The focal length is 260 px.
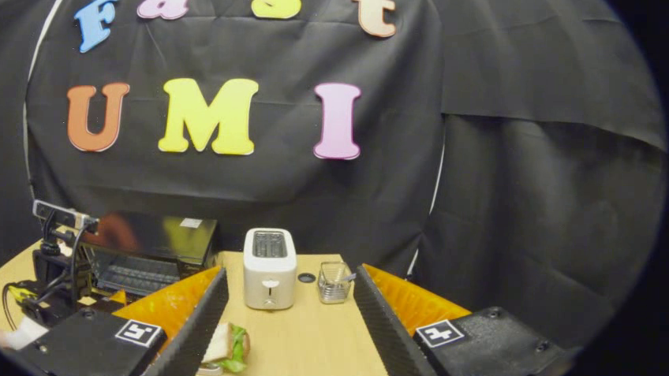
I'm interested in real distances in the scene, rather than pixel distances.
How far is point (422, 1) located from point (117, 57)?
4.592 ft

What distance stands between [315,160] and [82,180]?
0.925 m

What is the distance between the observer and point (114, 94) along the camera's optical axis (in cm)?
59.8

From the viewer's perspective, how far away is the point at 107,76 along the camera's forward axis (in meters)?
0.562

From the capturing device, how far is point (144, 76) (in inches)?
25.03

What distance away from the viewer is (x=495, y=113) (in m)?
0.729

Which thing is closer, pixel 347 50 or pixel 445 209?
pixel 347 50

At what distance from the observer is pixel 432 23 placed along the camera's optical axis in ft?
2.916

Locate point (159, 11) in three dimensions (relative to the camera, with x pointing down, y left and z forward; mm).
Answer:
(-791, 634, 567)

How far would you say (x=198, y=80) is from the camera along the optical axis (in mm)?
709

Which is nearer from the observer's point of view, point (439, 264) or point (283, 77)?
point (283, 77)

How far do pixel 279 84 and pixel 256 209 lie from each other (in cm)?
50.1

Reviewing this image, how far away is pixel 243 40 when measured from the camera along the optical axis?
2.353 feet

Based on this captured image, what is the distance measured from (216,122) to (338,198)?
0.525 meters

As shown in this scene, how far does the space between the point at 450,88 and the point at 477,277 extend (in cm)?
83.7

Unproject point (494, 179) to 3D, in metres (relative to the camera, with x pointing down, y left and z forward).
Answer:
(-0.023, -0.567, 0.759)

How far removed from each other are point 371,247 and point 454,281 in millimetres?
392

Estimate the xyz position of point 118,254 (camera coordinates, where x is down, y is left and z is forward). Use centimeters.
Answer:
(16.5, 41.9, 35.4)

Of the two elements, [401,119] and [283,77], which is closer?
[283,77]

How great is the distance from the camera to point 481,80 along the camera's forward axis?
0.764 metres

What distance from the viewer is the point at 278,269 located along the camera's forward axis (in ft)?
1.668
